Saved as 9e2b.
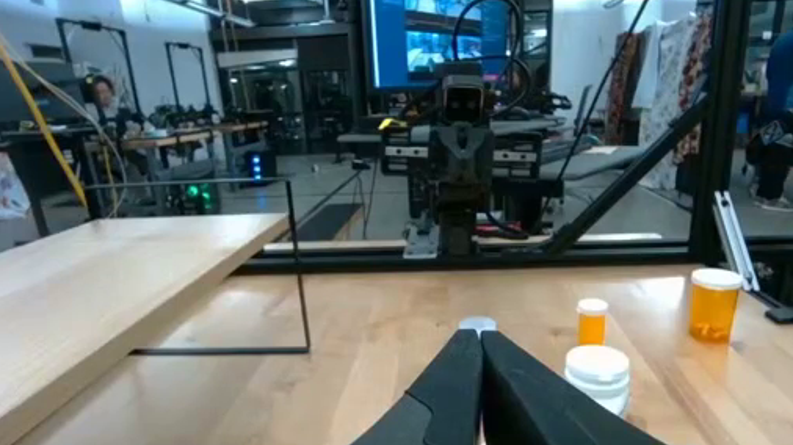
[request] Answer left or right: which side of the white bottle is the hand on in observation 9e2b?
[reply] left
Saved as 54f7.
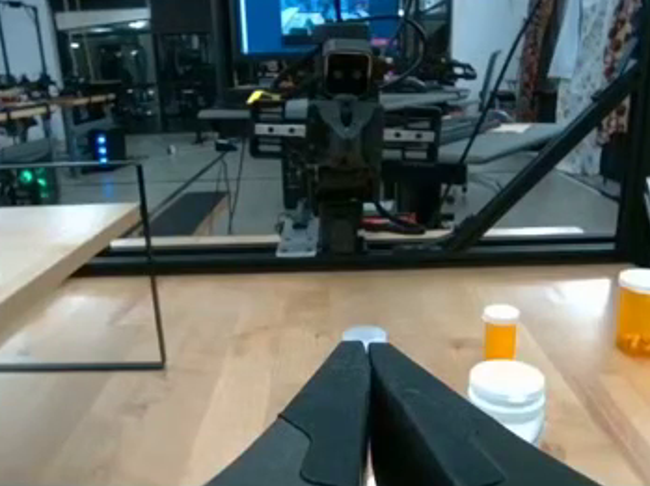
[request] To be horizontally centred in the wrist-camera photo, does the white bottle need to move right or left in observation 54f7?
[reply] left
